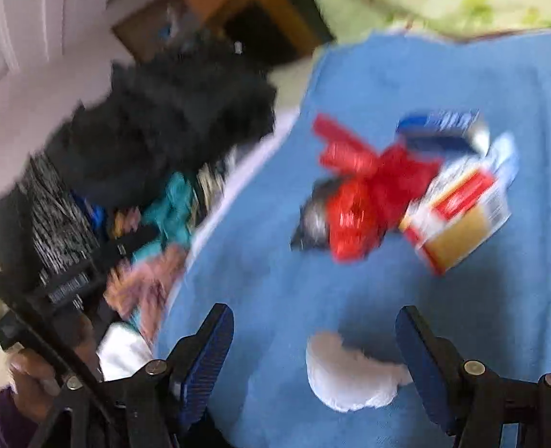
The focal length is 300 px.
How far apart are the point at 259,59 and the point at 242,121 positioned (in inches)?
19.85

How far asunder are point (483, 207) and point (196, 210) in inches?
23.11

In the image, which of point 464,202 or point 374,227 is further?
point 374,227

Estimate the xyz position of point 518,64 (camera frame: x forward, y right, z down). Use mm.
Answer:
(292, 370, -259)

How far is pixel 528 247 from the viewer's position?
16.1 centimetres

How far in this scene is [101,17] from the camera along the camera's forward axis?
279.4 cm

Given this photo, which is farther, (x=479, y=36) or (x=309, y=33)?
(x=309, y=33)

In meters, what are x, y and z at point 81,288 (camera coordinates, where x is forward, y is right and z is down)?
(0.182, -0.147, 0.046)

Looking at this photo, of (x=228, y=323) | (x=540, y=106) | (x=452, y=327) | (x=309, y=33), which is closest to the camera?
(x=228, y=323)

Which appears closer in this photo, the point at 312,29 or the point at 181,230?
the point at 181,230

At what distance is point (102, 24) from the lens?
9.336 ft

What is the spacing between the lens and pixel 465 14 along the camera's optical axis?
0.479 m

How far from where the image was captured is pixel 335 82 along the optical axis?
61.7 centimetres

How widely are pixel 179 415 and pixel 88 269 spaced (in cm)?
17.0

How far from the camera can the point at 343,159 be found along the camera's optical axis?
0.265m

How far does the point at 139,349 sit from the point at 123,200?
0.346 metres

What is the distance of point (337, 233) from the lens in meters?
0.272

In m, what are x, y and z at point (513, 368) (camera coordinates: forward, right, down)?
(0.122, 0.144, 0.091)

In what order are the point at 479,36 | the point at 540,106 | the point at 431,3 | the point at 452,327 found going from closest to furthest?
the point at 452,327 → the point at 540,106 → the point at 479,36 → the point at 431,3

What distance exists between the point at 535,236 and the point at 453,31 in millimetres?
630

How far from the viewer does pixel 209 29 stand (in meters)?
1.021

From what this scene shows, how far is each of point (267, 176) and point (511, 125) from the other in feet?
1.404

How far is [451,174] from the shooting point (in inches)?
7.99
